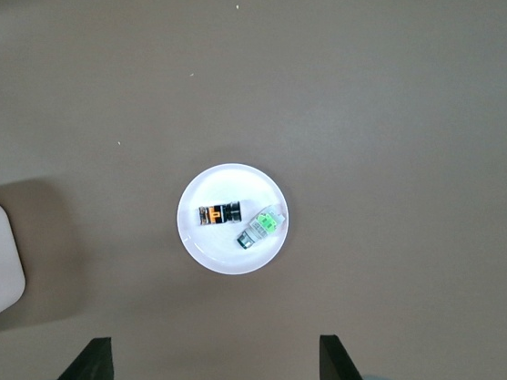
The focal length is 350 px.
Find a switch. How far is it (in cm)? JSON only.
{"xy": [221, 212], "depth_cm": 57.4}
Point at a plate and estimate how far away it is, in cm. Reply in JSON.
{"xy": [219, 260], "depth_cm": 59.9}
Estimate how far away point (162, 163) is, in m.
0.595
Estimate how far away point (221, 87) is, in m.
0.575
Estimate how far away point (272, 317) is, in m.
0.614
